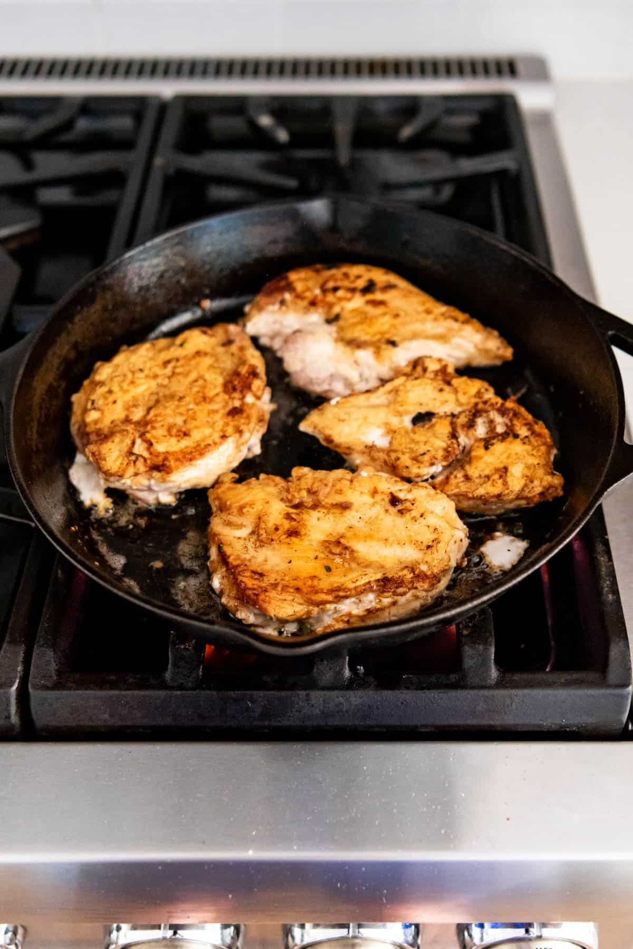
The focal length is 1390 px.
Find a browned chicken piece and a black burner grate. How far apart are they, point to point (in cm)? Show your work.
Browned chicken piece: pixel (363, 329), depth ≈ 76.5 cm
Black burner grate: pixel (346, 158), depth ≈ 86.2 cm
Offset across the image ≈ 11.6 cm
Depth offset = 86.2 - 76.5 = 9.7 cm
Total distance = √(offset across the image² + depth offset²) = √(11.6² + 9.7²) = 15.1 cm
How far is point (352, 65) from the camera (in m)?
0.964
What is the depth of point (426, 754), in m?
0.611
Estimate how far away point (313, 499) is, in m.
0.678
